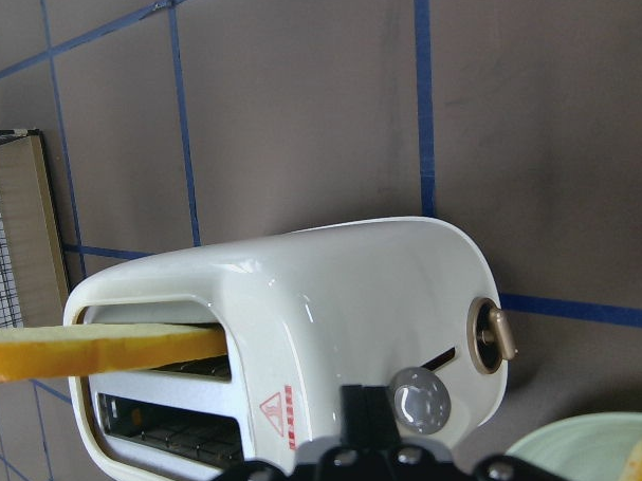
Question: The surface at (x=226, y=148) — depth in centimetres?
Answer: around 42.5 cm

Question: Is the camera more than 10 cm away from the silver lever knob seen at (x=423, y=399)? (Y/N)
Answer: Y

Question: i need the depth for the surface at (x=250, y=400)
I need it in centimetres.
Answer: around 19.8 cm

